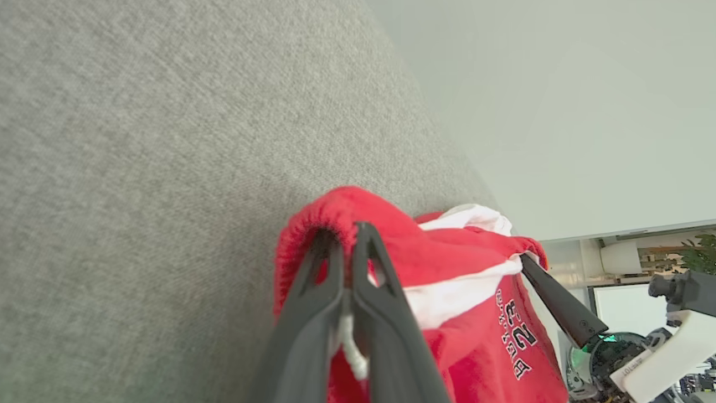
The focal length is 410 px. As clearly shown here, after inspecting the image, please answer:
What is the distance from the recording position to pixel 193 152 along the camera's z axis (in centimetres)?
11.4

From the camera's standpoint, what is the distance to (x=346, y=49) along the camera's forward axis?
206 mm

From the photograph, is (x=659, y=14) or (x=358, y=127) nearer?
(x=358, y=127)

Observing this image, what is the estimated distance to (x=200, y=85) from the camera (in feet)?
0.398

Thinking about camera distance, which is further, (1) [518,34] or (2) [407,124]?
(1) [518,34]

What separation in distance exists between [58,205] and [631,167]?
36.02 inches

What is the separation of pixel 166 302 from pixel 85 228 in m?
0.026

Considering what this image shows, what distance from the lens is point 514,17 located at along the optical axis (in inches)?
22.03

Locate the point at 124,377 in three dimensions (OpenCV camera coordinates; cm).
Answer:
(-5.2, 4.0, 8.7)

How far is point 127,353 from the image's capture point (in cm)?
8.8

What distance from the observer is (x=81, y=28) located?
0.095 m

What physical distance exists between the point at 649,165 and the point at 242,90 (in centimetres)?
86.7

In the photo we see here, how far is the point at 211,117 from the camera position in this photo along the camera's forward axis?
0.400 feet

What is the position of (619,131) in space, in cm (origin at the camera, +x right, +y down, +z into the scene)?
(44.1, -11.9, 71.5)

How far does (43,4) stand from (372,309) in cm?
10.0

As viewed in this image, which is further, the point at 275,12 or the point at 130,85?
the point at 275,12

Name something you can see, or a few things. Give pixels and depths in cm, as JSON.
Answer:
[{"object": "bare pale wall", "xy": [635, 50], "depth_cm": 58.1}]

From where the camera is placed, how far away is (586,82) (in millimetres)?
637
